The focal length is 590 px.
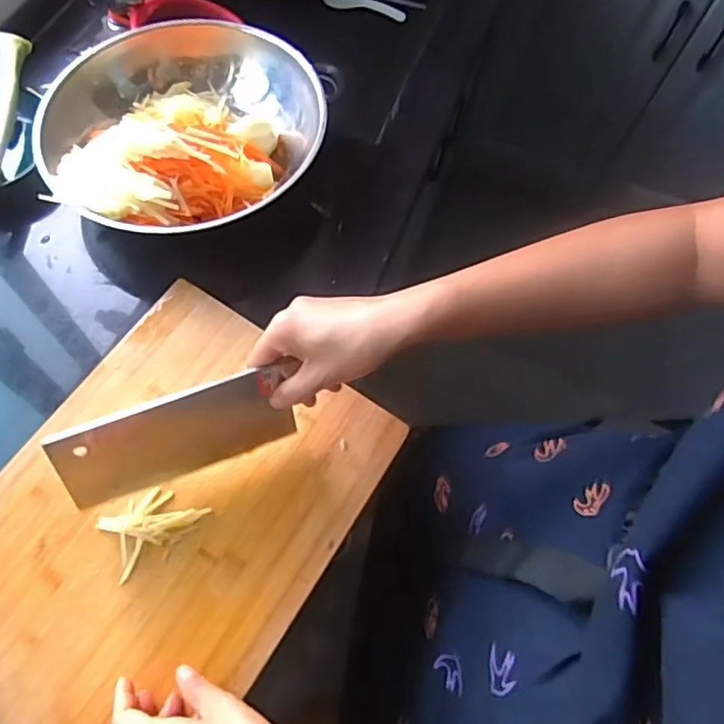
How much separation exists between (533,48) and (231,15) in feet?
1.956

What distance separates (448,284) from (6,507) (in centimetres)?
40.4

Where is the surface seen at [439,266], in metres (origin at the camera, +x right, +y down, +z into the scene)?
(0.150, -0.205, 1.256)

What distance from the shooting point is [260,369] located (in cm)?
44.1

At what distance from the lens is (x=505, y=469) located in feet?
1.811

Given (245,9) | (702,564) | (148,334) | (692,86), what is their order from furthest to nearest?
1. (692,86)
2. (245,9)
3. (148,334)
4. (702,564)

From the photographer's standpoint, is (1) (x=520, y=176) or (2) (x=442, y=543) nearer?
(2) (x=442, y=543)

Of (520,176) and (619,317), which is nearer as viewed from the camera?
(619,317)

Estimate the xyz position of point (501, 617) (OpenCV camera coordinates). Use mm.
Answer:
(89, 170, 429)

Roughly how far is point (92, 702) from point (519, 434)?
0.417 meters

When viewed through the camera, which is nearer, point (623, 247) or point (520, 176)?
point (623, 247)

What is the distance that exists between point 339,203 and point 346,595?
44.0cm

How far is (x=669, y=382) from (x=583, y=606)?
0.372 m

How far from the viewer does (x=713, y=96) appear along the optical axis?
3.803 feet

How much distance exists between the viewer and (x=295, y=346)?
0.425 meters

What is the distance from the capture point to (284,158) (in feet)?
2.218

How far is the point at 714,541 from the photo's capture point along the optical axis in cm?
29.4

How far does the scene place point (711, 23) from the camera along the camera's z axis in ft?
3.474

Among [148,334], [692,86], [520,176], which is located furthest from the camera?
[520,176]

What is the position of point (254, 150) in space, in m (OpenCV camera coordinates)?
(-0.123, -0.234, 0.624)

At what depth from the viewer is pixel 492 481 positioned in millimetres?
554

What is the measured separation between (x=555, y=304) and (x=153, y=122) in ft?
1.388

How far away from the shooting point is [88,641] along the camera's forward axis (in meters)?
0.441
